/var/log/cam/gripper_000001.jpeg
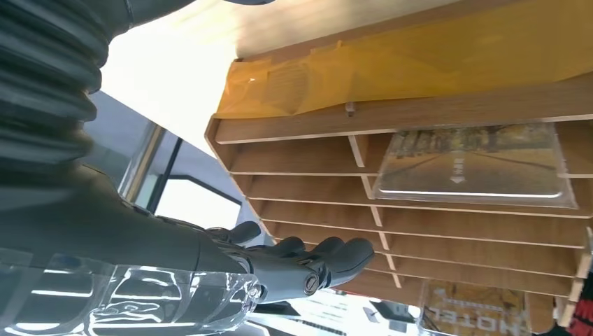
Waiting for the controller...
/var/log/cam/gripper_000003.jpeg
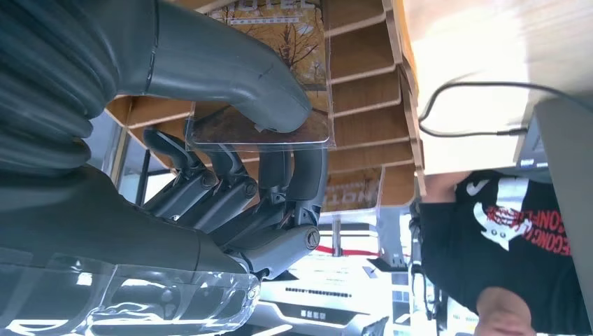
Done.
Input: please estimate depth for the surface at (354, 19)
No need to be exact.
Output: 16 cm
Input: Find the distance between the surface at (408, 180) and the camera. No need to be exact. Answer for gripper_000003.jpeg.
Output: 24 cm
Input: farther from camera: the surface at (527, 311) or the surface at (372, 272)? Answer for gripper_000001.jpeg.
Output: the surface at (372, 272)
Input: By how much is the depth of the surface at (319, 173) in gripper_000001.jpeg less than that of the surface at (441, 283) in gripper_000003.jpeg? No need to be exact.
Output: 90 cm
